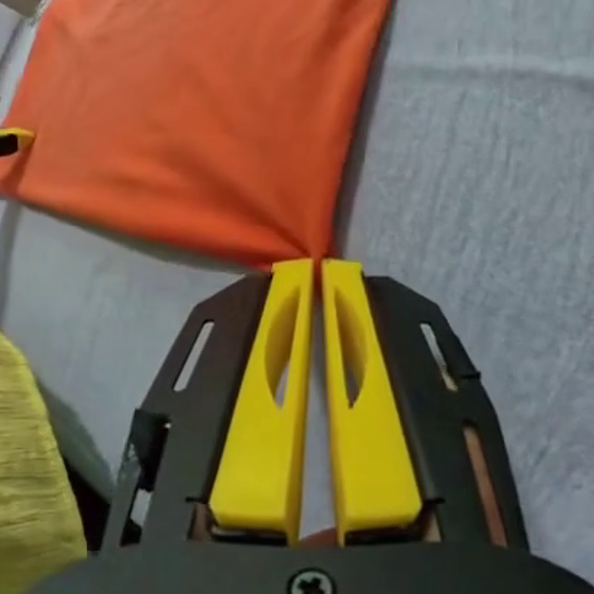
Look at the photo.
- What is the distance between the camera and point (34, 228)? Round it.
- 51cm
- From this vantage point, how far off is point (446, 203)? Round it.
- 22cm
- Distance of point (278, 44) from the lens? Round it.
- 29cm
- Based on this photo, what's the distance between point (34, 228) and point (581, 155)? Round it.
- 63cm
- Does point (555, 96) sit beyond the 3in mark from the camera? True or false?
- True
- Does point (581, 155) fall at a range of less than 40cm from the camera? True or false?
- True
